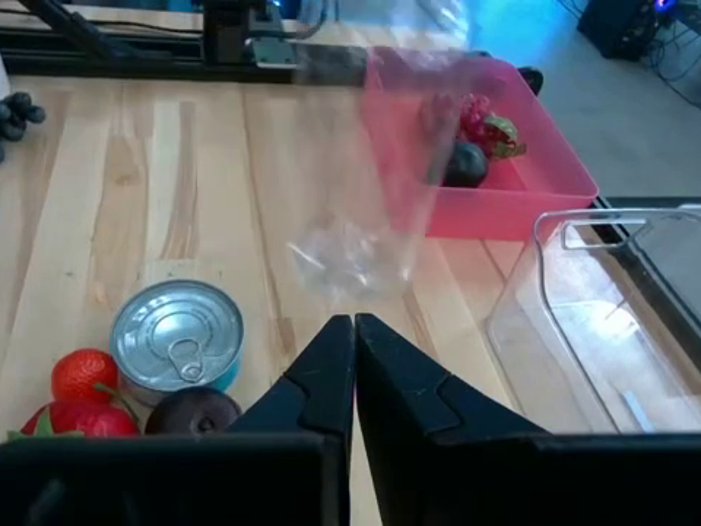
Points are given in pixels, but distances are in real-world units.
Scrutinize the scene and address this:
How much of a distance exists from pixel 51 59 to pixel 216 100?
186 mm

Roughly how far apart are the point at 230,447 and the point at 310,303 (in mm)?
349

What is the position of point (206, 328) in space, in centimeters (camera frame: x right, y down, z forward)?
(-9.8, 4.4, 31.6)

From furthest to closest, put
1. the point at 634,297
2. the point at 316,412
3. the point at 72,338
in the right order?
the point at 634,297 > the point at 72,338 > the point at 316,412

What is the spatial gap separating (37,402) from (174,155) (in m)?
0.266

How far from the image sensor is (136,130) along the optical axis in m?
0.479

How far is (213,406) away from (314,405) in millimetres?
221

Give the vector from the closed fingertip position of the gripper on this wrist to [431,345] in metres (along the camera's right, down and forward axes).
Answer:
(0.060, 0.047, 0.271)

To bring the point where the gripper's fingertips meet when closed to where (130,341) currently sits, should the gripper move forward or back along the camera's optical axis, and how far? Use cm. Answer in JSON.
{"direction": "forward", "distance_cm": 18.7}

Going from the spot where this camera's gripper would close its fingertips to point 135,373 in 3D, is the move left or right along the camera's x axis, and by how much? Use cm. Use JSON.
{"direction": "left", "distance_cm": 13.4}

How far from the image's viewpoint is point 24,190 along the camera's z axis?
39.8 cm

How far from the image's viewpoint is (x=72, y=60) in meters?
0.509

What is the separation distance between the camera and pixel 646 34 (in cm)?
306.0

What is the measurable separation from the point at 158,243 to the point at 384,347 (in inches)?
13.77

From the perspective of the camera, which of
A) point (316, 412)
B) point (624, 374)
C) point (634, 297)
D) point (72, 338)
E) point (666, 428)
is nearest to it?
point (316, 412)

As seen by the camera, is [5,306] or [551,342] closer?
[5,306]

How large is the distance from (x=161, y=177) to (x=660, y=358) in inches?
18.59

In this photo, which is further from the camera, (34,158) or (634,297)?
(634,297)

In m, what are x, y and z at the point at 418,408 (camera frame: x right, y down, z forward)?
(0.009, 0.020, 0.066)

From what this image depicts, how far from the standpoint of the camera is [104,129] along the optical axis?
47.1 cm

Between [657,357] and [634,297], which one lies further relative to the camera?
[634,297]

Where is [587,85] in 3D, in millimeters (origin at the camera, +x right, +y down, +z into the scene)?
(1359, -1021, 2807)

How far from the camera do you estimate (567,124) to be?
2.443 m

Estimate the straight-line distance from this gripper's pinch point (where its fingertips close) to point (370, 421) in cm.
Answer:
2.5

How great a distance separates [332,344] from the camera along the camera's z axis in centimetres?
8.8

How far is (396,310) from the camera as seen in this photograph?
1.300ft

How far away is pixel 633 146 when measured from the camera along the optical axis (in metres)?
2.418
